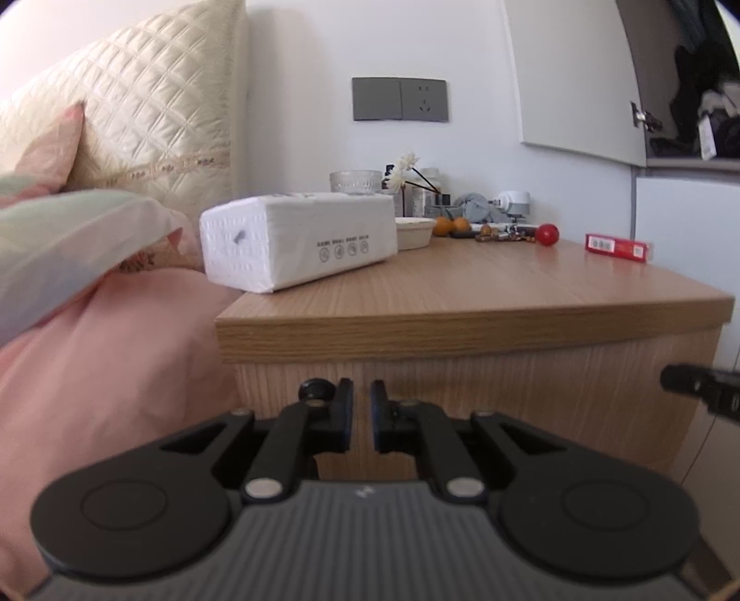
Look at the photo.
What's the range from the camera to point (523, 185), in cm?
Around 57.4 centimetres.
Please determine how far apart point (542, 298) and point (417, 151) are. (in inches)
Looks like 18.2 inches.
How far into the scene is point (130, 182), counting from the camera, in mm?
Its depth is about 394 millimetres.
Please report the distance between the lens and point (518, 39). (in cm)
Point (518, 39) sits about 45.9 centimetres away.
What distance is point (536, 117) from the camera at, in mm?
I'd say 513 millimetres.
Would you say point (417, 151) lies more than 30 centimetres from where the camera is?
yes
